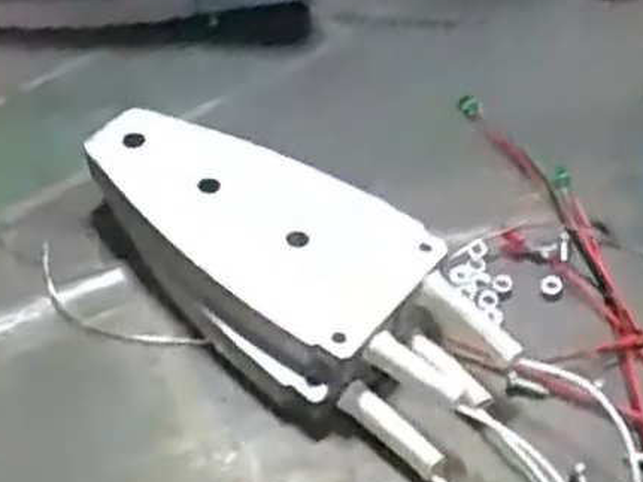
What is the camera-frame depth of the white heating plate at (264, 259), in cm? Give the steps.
Edge pixels: (107, 122), (380, 332)
Physical span parallel to the image plane ≈ 11.6 cm
Span in pixels = √((380 − 107)² + (332 − 122)²) = 344 px
Focal length ≈ 1110 px
Depth = focal length × physical span / span in pixels = 1110 × 11.6 / 344 = 37.4 cm
